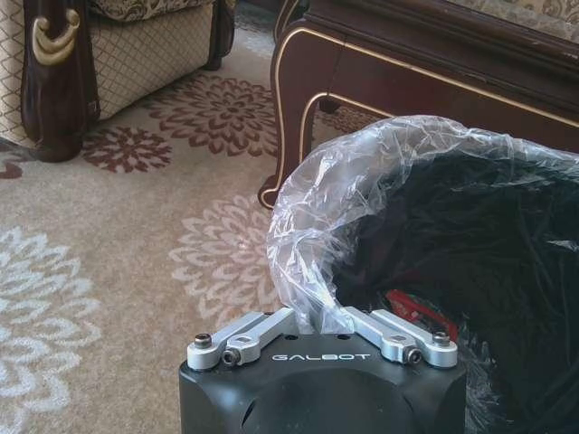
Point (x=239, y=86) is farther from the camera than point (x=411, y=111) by 72.4 cm.
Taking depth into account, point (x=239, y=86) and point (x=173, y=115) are 37.8 cm apart.
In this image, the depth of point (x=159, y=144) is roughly 95.6 cm.
